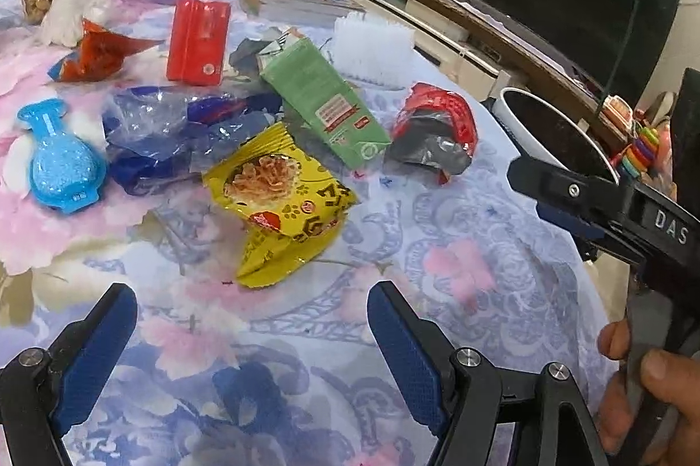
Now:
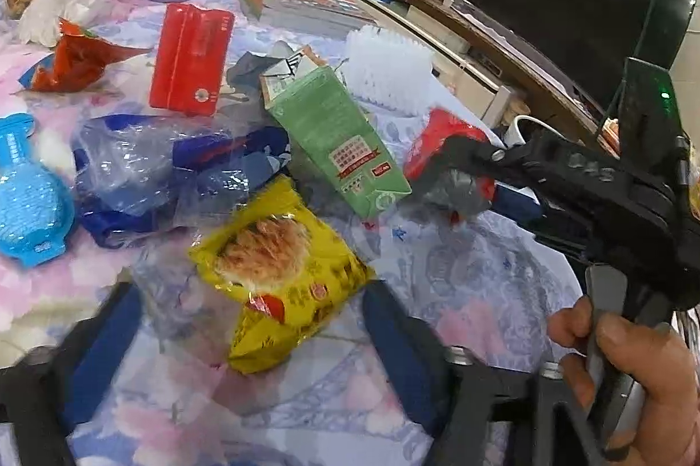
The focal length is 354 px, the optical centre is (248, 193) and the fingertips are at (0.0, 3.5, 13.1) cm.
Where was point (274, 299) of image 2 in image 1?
[271, 214]
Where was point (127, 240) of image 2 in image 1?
[151, 187]
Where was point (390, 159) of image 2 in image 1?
[368, 113]
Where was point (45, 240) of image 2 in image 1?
[81, 190]
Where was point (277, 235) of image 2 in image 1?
[274, 167]
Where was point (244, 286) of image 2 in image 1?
[248, 205]
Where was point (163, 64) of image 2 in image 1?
[175, 45]
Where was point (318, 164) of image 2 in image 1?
[307, 120]
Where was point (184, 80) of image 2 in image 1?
[193, 58]
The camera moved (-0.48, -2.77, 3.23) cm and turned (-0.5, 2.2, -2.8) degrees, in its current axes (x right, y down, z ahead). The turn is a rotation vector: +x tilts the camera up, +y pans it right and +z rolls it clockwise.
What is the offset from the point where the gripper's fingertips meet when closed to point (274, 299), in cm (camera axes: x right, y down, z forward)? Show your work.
In image 1: (271, 214)
Lens distortion: small
Corrected for the turn = (271, 214) rotated by (0.5, -2.2, 2.8) degrees = (256, 212)
Parallax in y = 212 - 299 = -87 px
Pixels from centre = 212 - 193 = 19 px
Depth = (focal length * move down - pixels from centre * move ahead) / parallax = (354 * (-2.77) - 19 * 3.23) / (-87) = (-980.58 - 61.37) / (-87) = -1041.95 / (-87) = 12.0 cm
Right of the camera = (x - centre x) * depth / focal length = (274 - 248) * 12.0 / 354 = 0.9 cm
Down from the camera = (y - centre y) * depth / focal length = (299 - 193) * 12.0 / 354 = 3.6 cm
Offset = (right, down, depth) - fingertips = (0.9, 3.6, 12.0) - (0.0, 3.5, 13.1) = (0.9, 0.1, -1.1) cm
Between the fingers? yes
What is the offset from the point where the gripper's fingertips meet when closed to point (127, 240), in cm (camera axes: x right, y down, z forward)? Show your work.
In image 1: (151, 187)
Lens distortion: small
Corrected for the turn = (151, 187) rotated by (0.5, -2.2, 2.8) degrees = (137, 179)
Parallax in y = 179 - 240 = -61 px
Pixels from centre = 179 - 193 = -14 px
Depth = (focal length * move down - pixels from centre * move ahead) / parallax = (354 * (-2.77) - (-14) * 3.23) / (-61) = (-980.58 - (-45.22)) / (-61) = -935.36 / (-61) = 15.3 cm
Right of the camera ≈ -5.5 cm
Down from the camera ≈ 2.1 cm
Offset = (right, down, depth) - fingertips = (-5.5, 2.1, 15.3) - (0.0, 3.5, 13.1) = (-5.5, -1.4, 2.2) cm
Between the fingers? no
